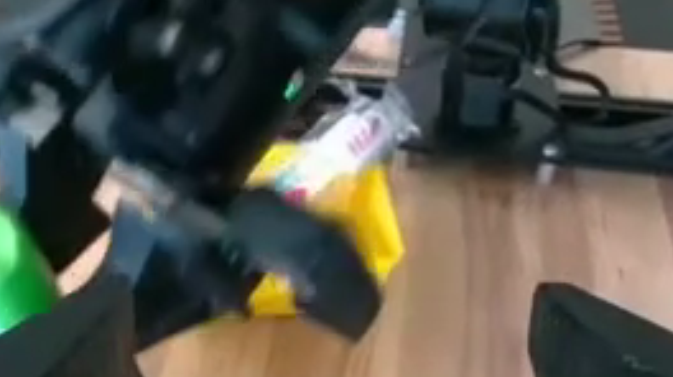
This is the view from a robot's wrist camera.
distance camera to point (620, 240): 58.6 centimetres.
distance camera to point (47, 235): 29.6 centimetres.
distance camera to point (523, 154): 63.7 centimetres.
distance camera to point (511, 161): 64.4 centimetres.
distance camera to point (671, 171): 63.8 centimetres.
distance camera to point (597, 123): 65.7 centimetres.
